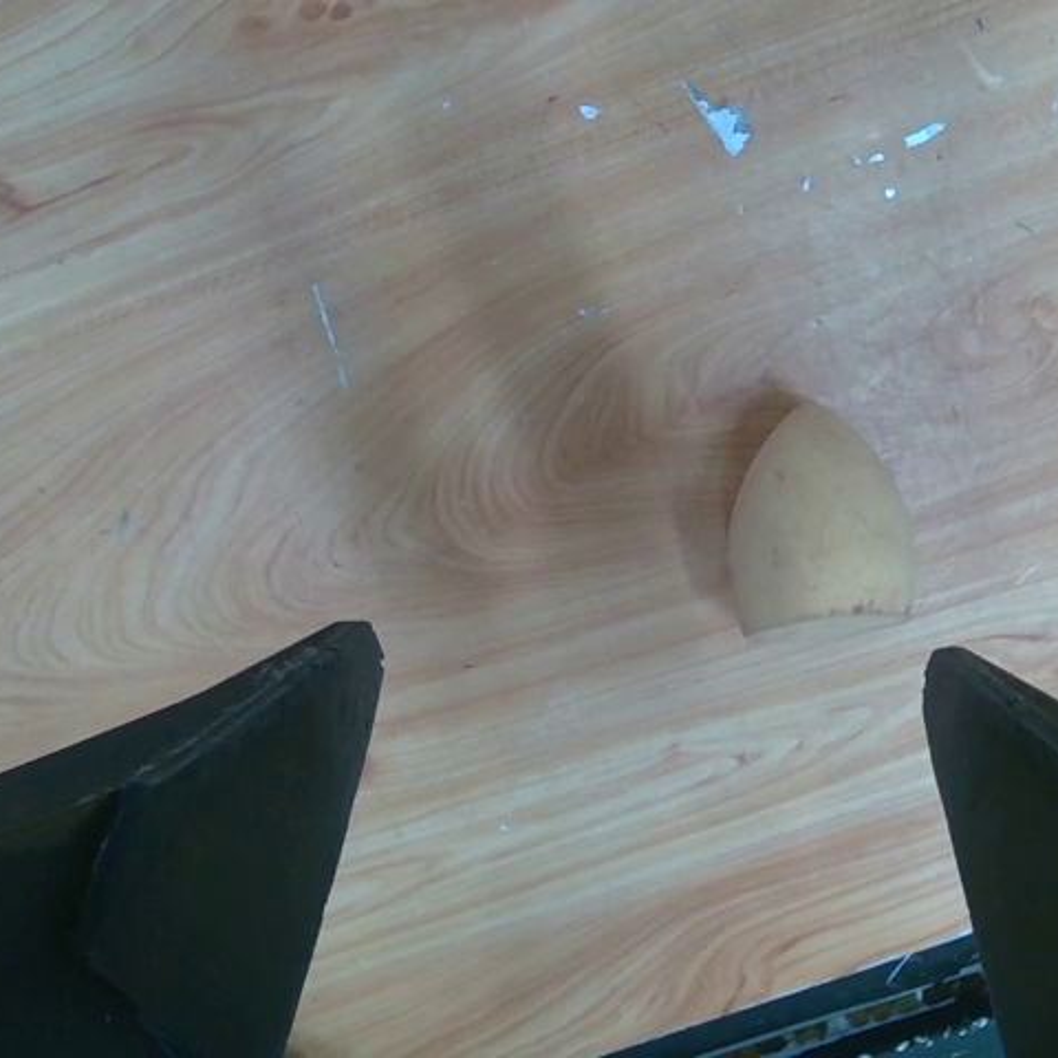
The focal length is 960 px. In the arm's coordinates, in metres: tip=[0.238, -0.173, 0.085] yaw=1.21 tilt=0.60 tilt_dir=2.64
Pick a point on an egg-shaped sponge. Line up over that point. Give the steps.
Egg-shaped sponge: pixel (821, 525)
Spot straight below the gripper: (623, 530)
Error right in the picture: about 0.038 m
Error up in the picture: about 0.010 m
Picture right, in the arm's axes = (cos(yaw), sin(yaw)) = (cos(1.21), sin(1.21)) = (0.353, 0.936)
Picture up, in the arm's axes = (-sin(yaw), cos(yaw)) = (-0.936, 0.353)
Move = error right * picture right + error up * picture up = 0.038 * (0.353, 0.936) + 0.010 * (-0.936, 0.353) = (0.004, 0.039) m
Target = tip + move = (0.238, -0.173) + (0.004, 0.039) = (0.242, -0.134) m
Length of the move = sqrt(0.004^2 + 0.039^2) = 0.039 m
Lined up to begin with (within 0.02 m)? 0.039 >= 0.02, so no
